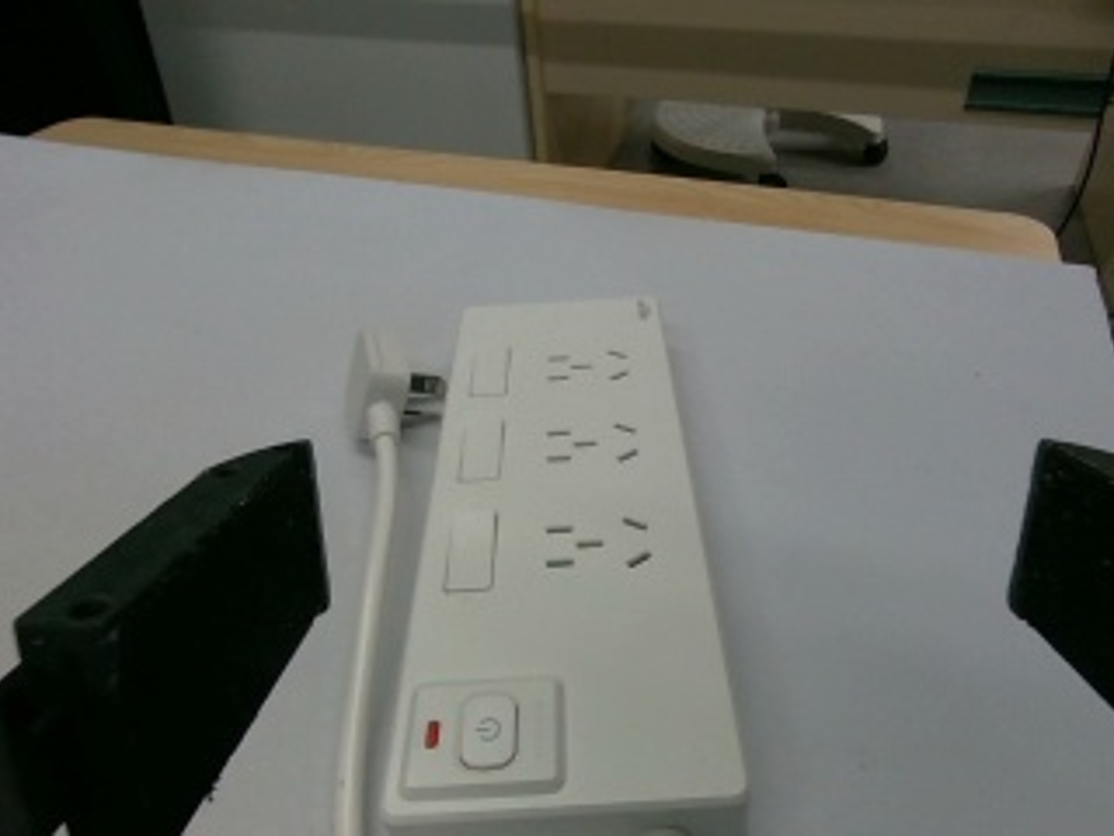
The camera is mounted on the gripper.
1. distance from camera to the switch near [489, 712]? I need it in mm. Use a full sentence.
The camera is separated from the switch near [489, 712] by 184 mm.
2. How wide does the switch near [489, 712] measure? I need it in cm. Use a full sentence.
The switch near [489, 712] is roughly 1.3 cm across.
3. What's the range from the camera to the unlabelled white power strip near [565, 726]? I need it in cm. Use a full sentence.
The estimated depth of the unlabelled white power strip near [565, 726] from the camera is 18.4 cm.
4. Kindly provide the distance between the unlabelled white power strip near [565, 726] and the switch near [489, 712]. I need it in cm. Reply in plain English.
Straight-line distance, the unlabelled white power strip near [565, 726] to the switch near [489, 712]: 1.9 cm.
